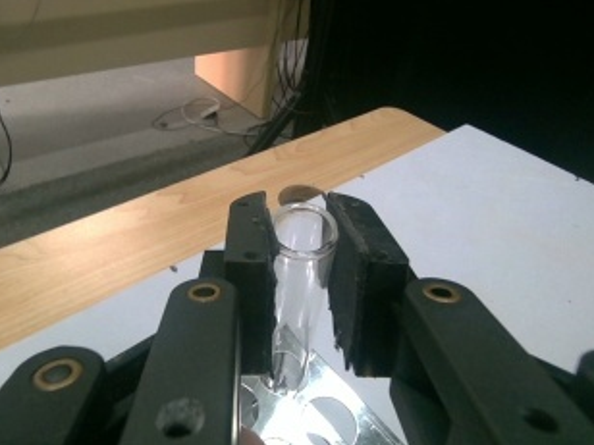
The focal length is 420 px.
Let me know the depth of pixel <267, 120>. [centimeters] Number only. 183.8
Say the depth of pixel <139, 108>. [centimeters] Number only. 179.9
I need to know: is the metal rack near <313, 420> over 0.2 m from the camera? No.
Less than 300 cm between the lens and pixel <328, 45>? Yes.
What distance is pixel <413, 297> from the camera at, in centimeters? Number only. 7.5
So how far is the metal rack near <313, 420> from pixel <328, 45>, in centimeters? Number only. 130.3
